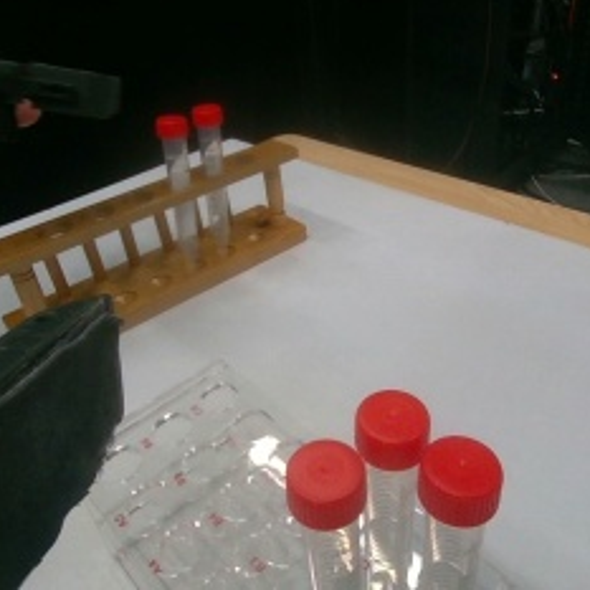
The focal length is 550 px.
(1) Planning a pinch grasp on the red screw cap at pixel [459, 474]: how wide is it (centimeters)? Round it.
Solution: 2 centimeters wide.
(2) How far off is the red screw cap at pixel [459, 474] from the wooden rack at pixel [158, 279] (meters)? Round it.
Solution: About 0.34 meters, straight-line.
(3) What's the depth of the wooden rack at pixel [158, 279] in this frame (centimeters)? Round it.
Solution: Close to 43 centimeters.
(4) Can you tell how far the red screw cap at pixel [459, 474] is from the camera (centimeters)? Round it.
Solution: Maybe 14 centimeters.
